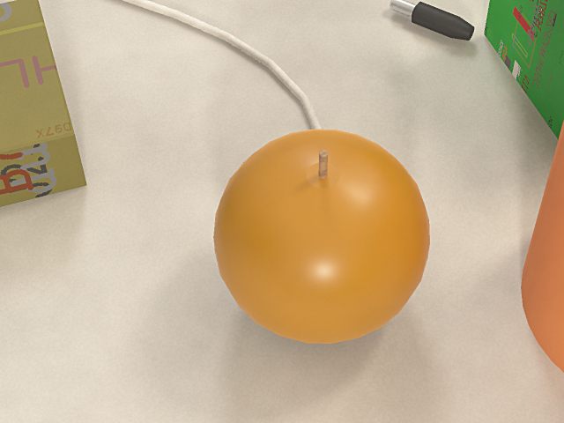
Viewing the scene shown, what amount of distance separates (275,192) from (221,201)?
25 millimetres

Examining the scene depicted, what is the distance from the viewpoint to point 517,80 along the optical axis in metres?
0.448

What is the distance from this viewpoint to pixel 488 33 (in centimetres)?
46.0

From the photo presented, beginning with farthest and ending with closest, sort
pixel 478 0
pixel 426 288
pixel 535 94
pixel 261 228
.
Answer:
1. pixel 478 0
2. pixel 535 94
3. pixel 426 288
4. pixel 261 228

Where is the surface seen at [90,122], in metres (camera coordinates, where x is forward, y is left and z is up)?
(0.441, 0.072, 0.033)

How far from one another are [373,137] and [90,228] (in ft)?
0.355

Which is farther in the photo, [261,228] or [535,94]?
[535,94]

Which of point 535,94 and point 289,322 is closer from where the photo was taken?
point 289,322

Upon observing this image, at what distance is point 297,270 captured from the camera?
0.340 metres

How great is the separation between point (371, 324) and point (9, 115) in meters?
0.146

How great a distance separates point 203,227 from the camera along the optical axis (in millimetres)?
412

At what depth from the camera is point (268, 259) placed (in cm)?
34.2

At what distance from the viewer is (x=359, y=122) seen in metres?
0.439

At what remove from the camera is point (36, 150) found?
0.400 metres

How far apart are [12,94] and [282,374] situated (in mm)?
136

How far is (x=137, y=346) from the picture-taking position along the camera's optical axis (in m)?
0.384

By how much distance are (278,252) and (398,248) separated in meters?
0.035

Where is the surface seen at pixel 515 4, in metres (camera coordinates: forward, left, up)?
(0.431, -0.085, 0.075)

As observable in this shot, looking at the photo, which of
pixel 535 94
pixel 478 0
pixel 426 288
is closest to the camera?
pixel 426 288

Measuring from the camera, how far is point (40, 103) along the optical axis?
407 mm

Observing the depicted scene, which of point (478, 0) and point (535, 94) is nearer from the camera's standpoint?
point (535, 94)

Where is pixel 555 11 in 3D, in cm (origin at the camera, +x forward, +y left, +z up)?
(40.4, -9.3, 6.8)

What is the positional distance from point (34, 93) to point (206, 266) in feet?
0.279
